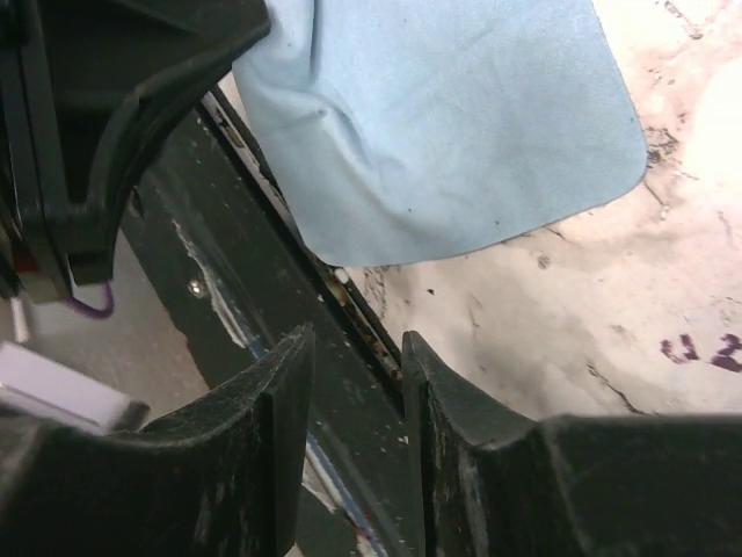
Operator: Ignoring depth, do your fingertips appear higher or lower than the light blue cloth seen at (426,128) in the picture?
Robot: Lower
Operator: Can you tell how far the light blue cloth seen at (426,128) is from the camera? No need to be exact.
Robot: 16 cm
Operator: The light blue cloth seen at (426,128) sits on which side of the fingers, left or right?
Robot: Right
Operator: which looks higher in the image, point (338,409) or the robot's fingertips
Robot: The robot's fingertips
